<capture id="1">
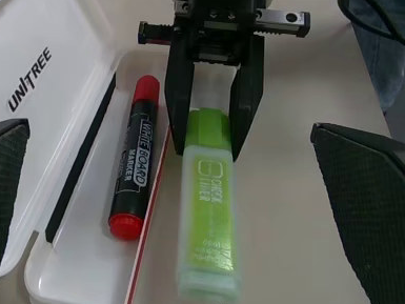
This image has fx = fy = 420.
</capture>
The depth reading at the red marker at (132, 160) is 236 millimeters.
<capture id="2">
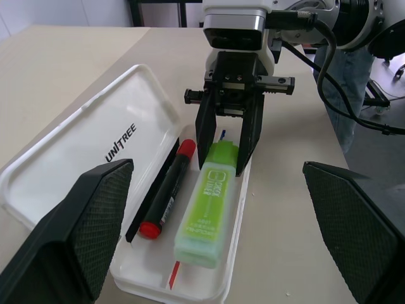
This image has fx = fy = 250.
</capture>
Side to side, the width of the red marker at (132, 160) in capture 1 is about 18 millimeters.
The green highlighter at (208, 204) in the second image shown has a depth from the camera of 176 millimeters.
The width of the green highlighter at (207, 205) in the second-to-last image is 24 millimeters.
